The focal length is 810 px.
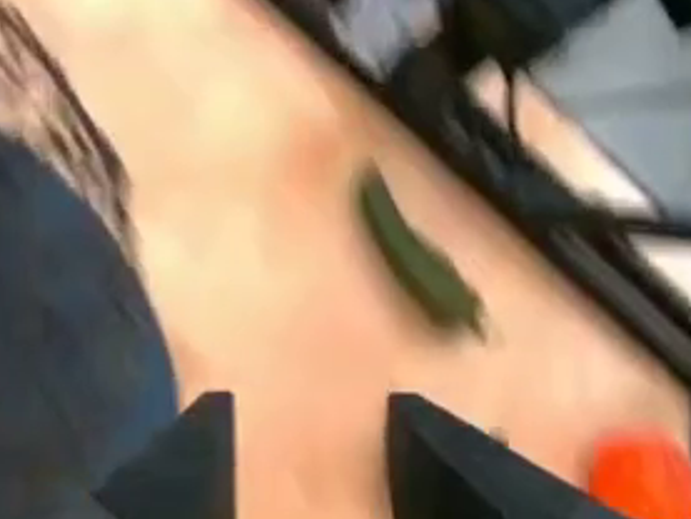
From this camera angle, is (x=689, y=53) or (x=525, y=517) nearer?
(x=525, y=517)

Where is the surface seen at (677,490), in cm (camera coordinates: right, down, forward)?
(22.1, 15.6, 57.2)

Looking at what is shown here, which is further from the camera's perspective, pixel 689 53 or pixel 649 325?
pixel 689 53

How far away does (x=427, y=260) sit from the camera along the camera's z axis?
567mm

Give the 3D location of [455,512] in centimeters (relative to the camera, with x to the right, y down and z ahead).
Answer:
(1.0, 2.5, 7.9)

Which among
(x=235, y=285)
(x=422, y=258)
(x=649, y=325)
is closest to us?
(x=235, y=285)

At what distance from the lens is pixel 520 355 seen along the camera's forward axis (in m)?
0.615

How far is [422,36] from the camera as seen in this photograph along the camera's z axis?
25.33 inches

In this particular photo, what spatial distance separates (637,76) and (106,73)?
284.6 cm

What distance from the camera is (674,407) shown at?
707 millimetres

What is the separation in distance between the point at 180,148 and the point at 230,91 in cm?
7.0

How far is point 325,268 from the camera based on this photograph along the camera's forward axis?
0.536 m

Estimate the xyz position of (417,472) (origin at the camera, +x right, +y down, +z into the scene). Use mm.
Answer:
(8, 24, 91)

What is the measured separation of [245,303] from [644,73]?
2898 millimetres

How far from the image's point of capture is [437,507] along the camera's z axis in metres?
0.084

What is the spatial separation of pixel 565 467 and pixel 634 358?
0.499ft

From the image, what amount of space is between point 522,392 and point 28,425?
1.216 ft

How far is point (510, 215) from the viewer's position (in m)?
0.675

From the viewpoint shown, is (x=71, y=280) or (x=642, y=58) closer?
(x=71, y=280)

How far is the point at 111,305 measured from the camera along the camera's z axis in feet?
1.092

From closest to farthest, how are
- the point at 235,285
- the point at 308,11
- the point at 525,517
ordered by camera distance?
the point at 525,517, the point at 235,285, the point at 308,11

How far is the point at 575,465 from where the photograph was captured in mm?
601

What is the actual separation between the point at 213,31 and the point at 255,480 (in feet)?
1.027
